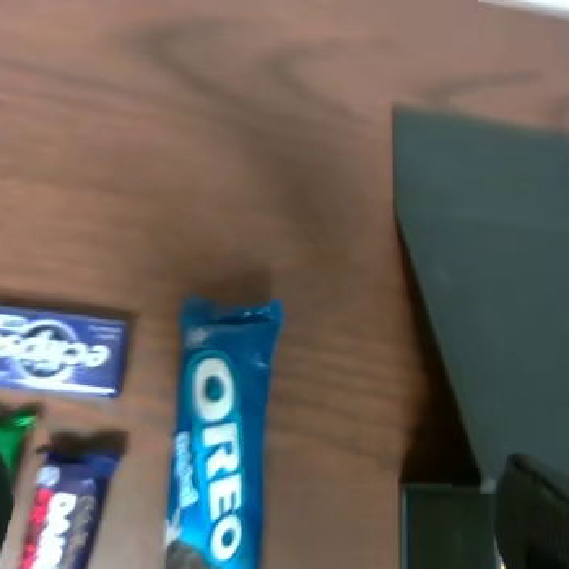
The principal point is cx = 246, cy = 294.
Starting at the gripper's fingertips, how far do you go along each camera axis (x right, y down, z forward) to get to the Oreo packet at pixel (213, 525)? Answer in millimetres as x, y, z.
(-14, 65, 128)
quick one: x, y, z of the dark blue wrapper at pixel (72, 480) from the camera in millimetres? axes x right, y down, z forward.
(-81, 86, 242)
